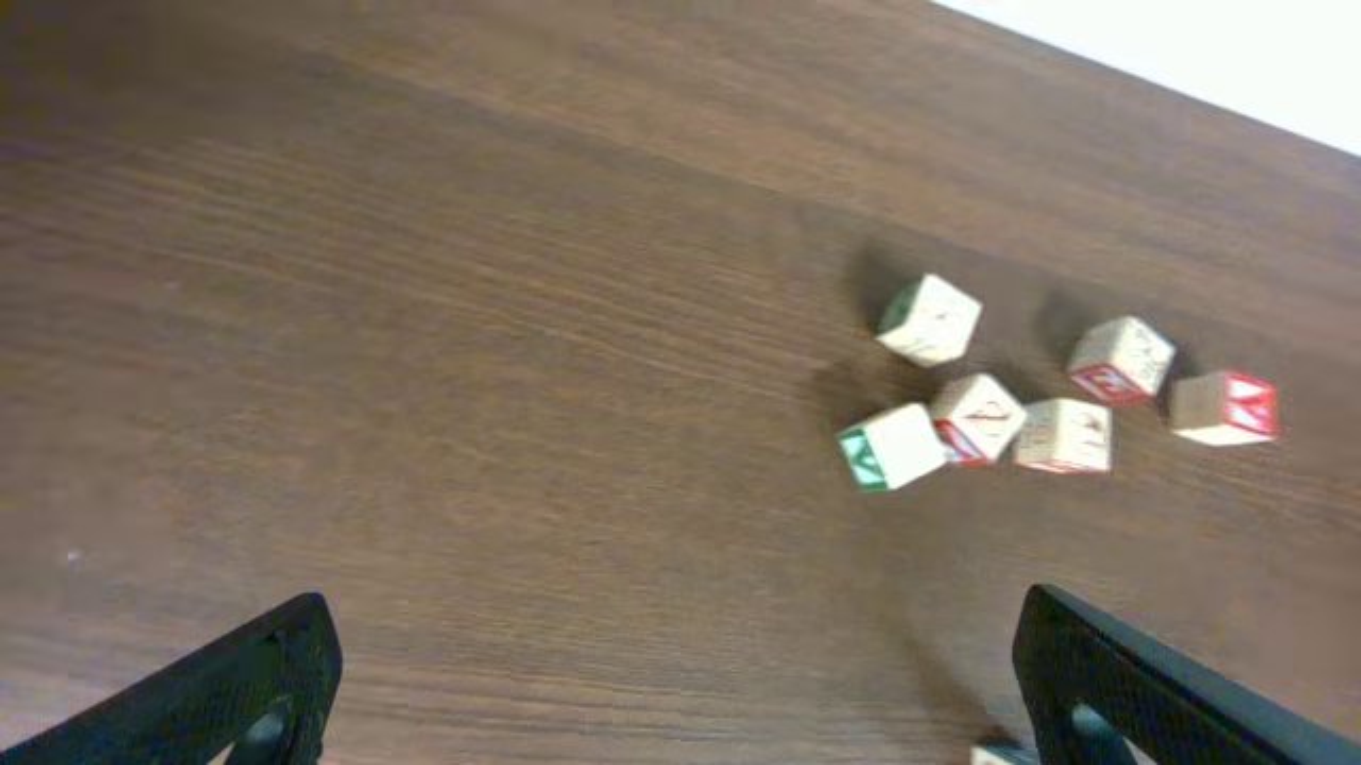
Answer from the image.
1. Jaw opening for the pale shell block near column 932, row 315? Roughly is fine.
4 centimetres
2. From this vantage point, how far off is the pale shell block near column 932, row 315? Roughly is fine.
32 centimetres
